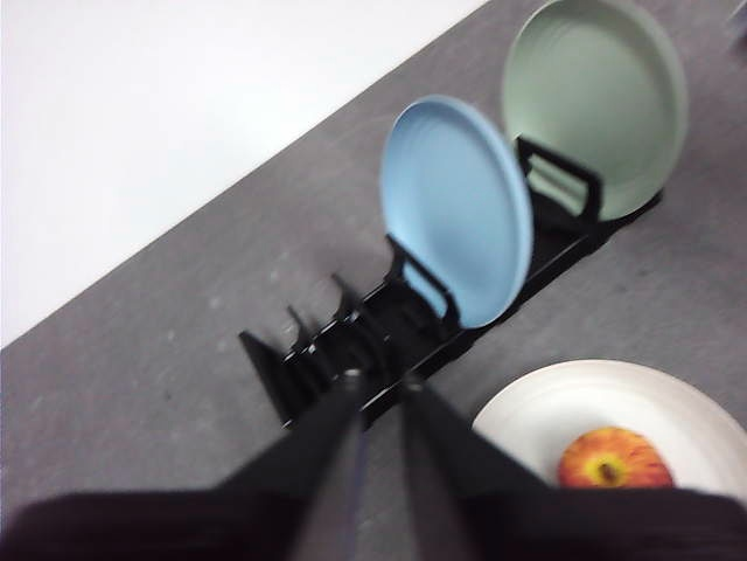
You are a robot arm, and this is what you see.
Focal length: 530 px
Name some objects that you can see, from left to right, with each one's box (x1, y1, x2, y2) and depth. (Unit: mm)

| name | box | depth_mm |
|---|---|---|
| black dish rack | [239, 137, 662, 427] | 519 |
| blue plate | [381, 96, 532, 328] | 476 |
| white plate | [473, 360, 747, 505] | 422 |
| green plate | [503, 0, 687, 220] | 488 |
| red apple | [558, 427, 673, 487] | 335 |

